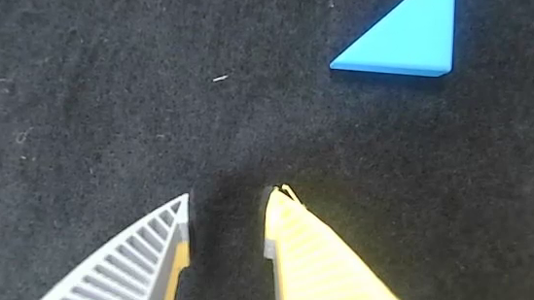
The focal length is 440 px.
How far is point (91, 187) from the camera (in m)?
0.13
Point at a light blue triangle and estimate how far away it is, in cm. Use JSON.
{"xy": [409, 30], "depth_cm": 12.7}
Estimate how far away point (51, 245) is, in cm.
13.3
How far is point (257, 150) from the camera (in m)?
0.14
